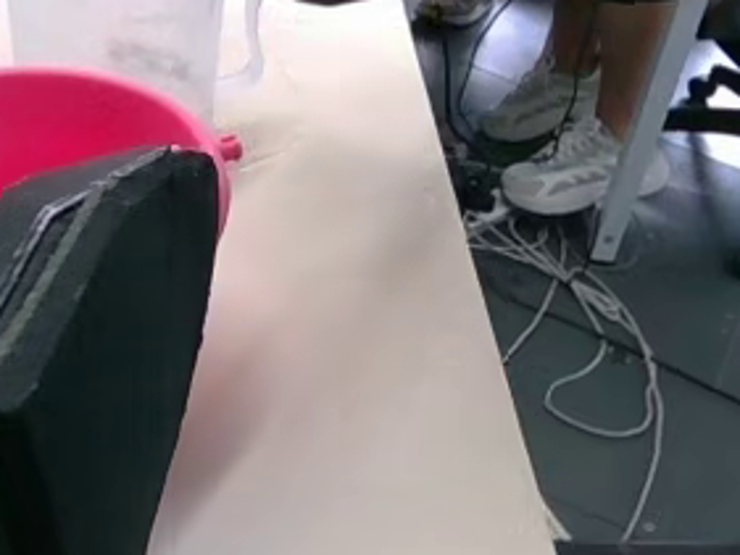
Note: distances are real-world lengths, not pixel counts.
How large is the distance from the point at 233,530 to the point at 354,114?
0.855 ft

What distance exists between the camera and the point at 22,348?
0.065 metres

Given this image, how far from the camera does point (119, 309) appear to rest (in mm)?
75

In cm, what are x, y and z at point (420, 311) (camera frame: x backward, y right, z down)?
(-43.0, 2.1, 1.4)

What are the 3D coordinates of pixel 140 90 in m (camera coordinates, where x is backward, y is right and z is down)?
(-0.356, -0.076, -0.063)

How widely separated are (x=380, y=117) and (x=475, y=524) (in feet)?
0.840

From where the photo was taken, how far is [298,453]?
36.5cm

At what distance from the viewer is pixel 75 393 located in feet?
0.222

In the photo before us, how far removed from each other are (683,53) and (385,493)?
1.038m

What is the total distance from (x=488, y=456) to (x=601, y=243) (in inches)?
44.85

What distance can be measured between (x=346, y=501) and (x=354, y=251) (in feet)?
0.443

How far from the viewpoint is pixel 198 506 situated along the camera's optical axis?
0.344m

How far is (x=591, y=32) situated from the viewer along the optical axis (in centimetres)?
139.5

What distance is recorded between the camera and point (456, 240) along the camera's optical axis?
0.468 meters

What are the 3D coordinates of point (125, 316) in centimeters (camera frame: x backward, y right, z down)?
(-7.6, -1.7, 0.3)

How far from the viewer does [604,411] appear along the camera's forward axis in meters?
1.273

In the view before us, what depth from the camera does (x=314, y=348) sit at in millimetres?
407

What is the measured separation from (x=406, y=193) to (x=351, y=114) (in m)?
0.069
